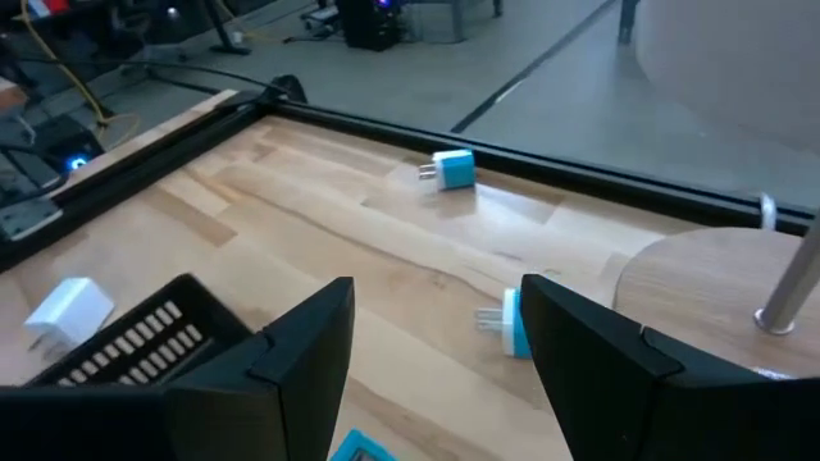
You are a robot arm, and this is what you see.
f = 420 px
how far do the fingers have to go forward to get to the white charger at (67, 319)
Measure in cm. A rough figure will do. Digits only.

17

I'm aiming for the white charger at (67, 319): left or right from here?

left

